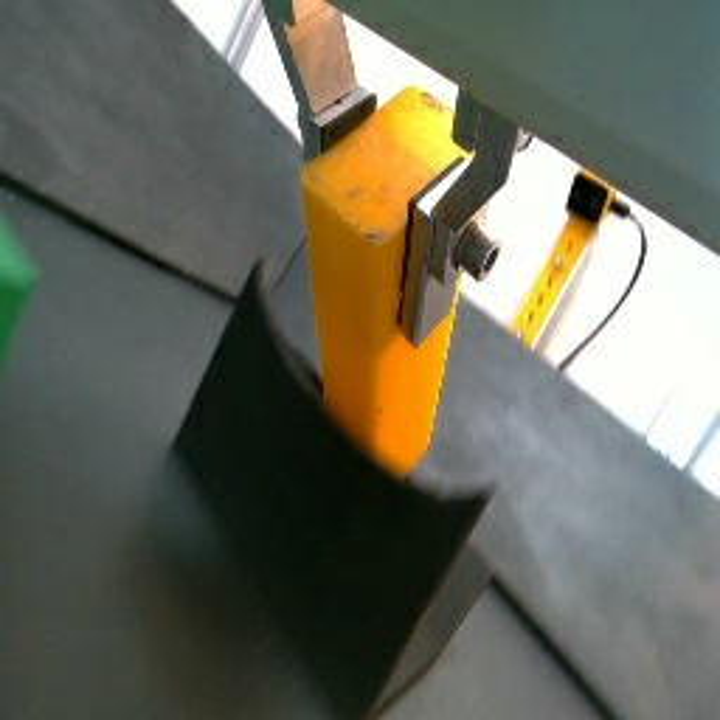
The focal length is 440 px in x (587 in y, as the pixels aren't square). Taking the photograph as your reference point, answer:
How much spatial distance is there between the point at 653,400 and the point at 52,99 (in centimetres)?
61.2

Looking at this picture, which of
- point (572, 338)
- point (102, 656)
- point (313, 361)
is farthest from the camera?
point (572, 338)

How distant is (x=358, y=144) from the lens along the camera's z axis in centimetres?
12.7

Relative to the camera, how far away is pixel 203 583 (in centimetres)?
14.8

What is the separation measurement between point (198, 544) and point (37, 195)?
0.26 m

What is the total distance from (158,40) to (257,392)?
0.36 m

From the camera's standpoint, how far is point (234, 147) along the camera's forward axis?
480 mm

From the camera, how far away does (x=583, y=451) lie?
0.40 m

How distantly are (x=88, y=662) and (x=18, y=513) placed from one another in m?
0.04

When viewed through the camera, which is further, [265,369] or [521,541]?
[521,541]

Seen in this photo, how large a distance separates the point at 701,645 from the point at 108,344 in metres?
0.41

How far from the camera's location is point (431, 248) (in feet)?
0.36

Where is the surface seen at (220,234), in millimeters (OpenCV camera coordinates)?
(-134, -99, 450)

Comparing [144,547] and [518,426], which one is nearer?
[144,547]

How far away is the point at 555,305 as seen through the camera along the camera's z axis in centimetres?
52.8

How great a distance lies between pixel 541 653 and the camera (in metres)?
0.30

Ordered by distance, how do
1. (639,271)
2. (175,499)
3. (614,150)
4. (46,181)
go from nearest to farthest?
(614,150), (175,499), (46,181), (639,271)

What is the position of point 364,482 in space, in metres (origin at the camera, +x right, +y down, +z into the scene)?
(0.004, 0.030, 0.148)

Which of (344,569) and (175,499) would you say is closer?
(344,569)

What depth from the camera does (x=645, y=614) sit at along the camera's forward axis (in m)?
0.32

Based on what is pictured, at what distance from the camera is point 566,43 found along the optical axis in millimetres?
62

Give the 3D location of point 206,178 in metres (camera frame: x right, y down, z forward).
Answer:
(-0.145, -0.139, 0.440)
